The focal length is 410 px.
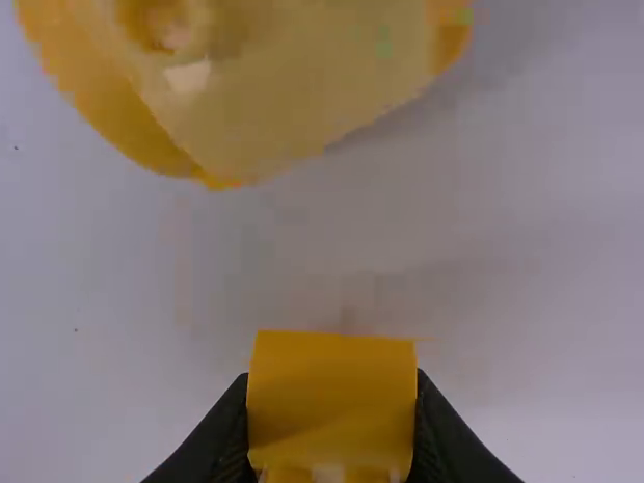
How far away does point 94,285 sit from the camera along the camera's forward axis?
105 mm

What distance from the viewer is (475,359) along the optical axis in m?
0.122

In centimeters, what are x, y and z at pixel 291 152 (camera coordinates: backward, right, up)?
(-6.5, -0.5, 1.4)

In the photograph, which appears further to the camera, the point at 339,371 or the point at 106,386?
the point at 106,386

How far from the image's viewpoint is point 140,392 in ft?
0.407

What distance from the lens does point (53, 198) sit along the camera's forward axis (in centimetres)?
9.4

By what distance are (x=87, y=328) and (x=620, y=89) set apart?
0.143 meters

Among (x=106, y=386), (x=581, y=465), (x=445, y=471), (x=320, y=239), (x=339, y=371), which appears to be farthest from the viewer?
(x=581, y=465)

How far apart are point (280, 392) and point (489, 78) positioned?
3.00 inches

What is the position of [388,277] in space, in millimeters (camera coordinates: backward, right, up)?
(-107, 18, -10)

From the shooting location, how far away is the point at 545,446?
0.467ft

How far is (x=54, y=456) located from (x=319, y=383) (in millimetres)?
118

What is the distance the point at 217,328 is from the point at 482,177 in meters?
0.079

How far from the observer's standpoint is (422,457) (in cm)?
6.8

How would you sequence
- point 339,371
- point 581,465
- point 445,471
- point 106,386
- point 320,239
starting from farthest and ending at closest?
point 581,465 > point 106,386 > point 320,239 > point 339,371 > point 445,471

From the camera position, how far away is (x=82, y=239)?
0.099 meters

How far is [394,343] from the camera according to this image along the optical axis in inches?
3.21

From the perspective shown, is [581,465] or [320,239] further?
[581,465]

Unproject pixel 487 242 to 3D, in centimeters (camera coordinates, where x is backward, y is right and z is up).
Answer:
(-10.3, 4.2, 0.0)

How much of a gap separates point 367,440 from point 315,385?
0.014 metres

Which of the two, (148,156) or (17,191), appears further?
(17,191)

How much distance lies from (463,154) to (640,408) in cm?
11.5

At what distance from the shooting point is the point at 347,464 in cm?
7.6
